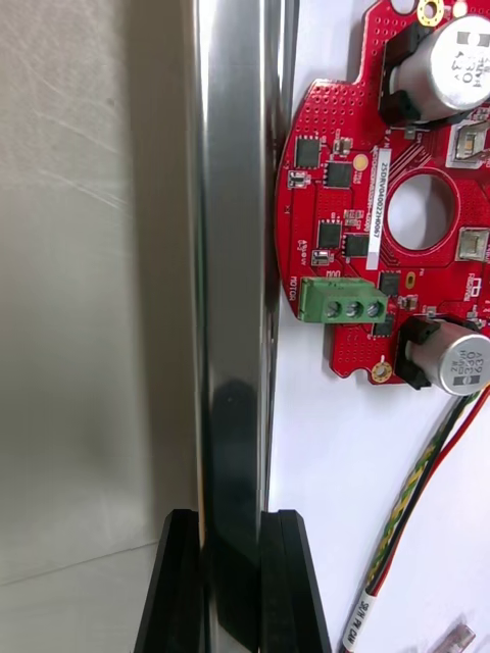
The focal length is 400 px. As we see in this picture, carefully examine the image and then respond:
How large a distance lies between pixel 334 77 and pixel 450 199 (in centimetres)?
4.4

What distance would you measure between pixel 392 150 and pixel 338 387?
0.067 metres

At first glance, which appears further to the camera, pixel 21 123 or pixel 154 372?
pixel 154 372

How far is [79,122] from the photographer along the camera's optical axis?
77 mm

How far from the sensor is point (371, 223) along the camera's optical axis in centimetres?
10.3

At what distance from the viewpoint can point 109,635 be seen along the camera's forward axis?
0.366ft

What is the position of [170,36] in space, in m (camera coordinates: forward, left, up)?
(0.078, 0.013, 0.057)

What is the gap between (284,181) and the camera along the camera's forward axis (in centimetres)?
9.6

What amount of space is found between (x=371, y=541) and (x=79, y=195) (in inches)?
5.91

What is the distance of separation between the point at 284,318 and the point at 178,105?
0.191 ft

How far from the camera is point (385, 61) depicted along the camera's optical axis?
9.2 cm

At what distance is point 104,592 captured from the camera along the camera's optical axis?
10.7 cm

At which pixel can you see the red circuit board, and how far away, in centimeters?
(346,184), 9.9 centimeters

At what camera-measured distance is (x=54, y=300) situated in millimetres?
84

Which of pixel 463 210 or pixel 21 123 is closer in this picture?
pixel 21 123

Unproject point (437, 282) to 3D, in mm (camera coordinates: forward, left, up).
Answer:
(111, -56, 12)

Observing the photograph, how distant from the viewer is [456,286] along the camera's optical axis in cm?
11.2

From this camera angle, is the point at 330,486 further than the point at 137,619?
Yes
